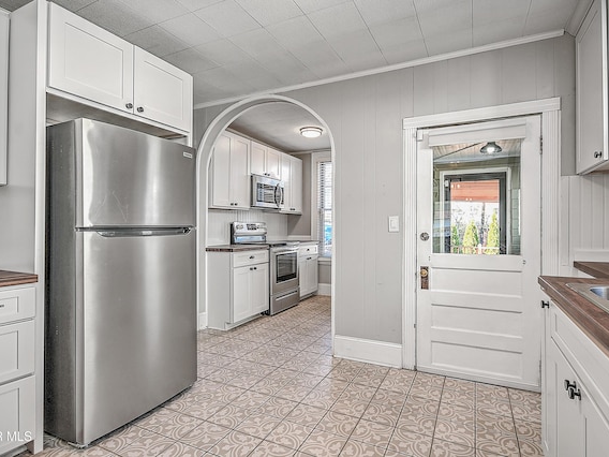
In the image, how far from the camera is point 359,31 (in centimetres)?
234

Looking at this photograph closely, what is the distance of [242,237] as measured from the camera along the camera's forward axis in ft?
15.4

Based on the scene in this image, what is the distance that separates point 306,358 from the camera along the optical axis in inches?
119

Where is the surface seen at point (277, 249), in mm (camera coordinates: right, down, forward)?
(-346, 269, 4559)

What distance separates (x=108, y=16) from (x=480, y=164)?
269 cm

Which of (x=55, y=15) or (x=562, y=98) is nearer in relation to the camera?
(x=55, y=15)

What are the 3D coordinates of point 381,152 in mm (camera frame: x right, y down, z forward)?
(634, -623, 2869)

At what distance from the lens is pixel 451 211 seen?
8.69ft

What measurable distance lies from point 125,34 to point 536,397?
12.2ft

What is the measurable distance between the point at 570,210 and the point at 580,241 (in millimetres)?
211

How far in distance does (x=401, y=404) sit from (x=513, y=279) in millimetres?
1174

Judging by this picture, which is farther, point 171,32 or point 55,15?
point 171,32

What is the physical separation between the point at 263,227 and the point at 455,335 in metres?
3.20

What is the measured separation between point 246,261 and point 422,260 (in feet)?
6.77

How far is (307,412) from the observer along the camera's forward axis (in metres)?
2.16

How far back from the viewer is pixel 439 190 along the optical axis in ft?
8.80

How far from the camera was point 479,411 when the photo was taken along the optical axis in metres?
2.12

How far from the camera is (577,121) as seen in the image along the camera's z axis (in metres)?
2.19

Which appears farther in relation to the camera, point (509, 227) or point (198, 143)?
point (198, 143)

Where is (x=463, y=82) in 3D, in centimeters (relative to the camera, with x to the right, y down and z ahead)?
(119, -109, 257)

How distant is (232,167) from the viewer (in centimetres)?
430

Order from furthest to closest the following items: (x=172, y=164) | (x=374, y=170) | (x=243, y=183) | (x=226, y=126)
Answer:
(x=243, y=183), (x=226, y=126), (x=374, y=170), (x=172, y=164)

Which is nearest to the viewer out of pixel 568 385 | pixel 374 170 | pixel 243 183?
pixel 568 385
